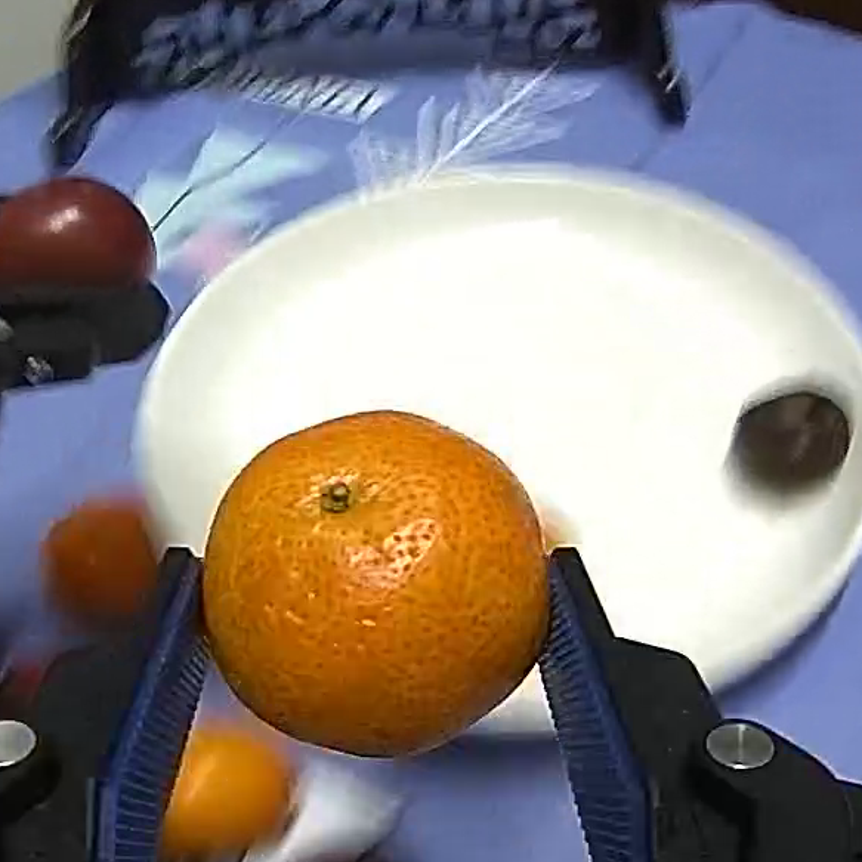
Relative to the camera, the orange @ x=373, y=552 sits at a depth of 4.0 inches.
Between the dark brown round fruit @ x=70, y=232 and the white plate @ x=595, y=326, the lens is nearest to the dark brown round fruit.
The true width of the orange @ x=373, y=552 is 1.7 inches.
